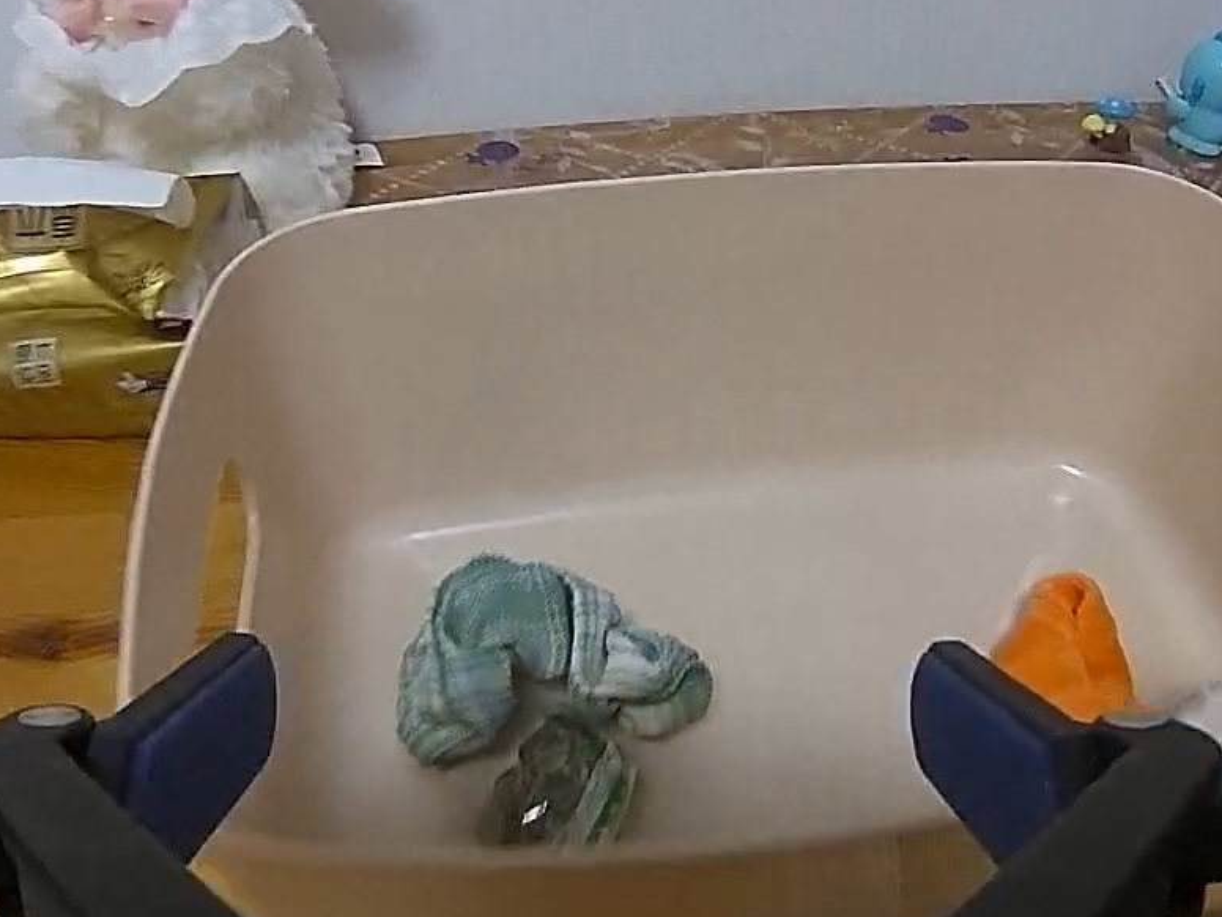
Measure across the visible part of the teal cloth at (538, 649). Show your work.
True size ≈ 6.5 cm
Edges: (401, 668), (665, 633)
Size in the image = sqrt((665 - 401)^2 + (668 - 633)^2) = 266 px
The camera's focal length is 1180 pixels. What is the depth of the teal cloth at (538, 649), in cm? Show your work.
Depth = focal length * true size / size in the image = 1180 * 6.5 / 266 = 28.8 cm
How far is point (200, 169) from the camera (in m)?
0.455
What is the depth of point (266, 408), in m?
0.302
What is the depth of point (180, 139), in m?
0.445
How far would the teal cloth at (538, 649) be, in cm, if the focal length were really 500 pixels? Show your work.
Depth = focal length * true size / size in the image = 500 * 6.5 / 266 = 12.2 cm
